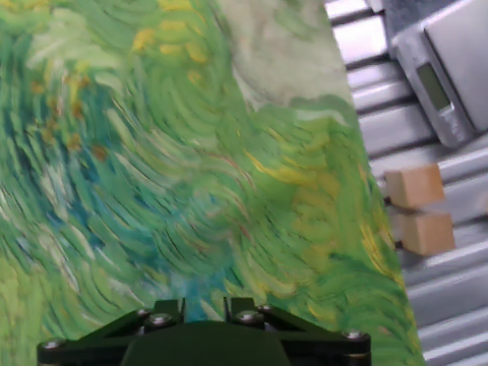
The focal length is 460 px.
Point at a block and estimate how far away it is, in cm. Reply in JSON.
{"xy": [414, 183], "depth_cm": 36.4}
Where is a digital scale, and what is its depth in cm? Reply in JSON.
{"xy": [464, 50], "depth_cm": 37.4}
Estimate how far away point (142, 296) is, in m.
0.38
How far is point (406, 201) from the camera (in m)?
0.37
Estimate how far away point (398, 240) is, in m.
0.39
